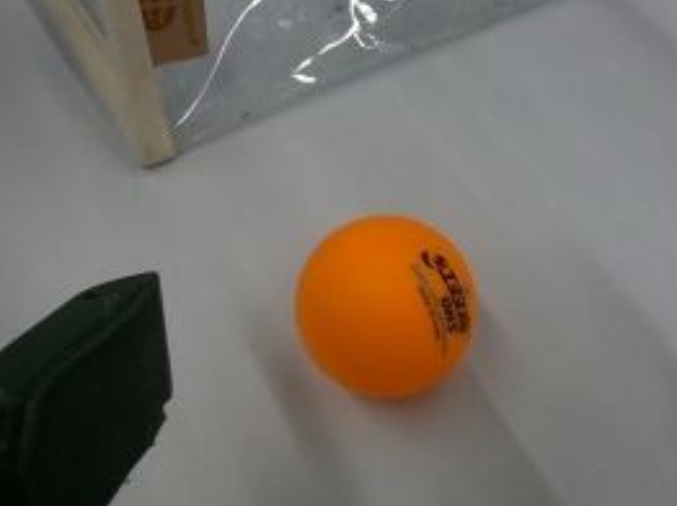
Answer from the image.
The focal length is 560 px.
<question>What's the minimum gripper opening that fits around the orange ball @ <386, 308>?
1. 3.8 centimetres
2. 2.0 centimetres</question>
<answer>1.</answer>
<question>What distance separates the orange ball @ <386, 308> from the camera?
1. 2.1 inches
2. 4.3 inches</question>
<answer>2.</answer>
